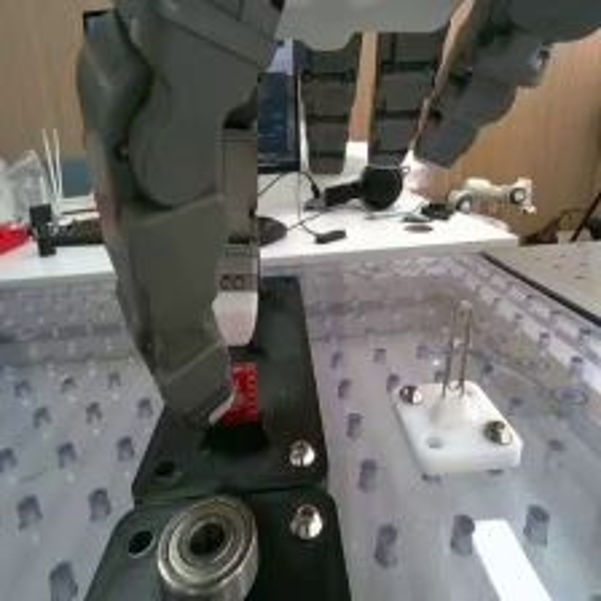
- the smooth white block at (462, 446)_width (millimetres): 39
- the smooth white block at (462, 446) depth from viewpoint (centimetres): 13.4
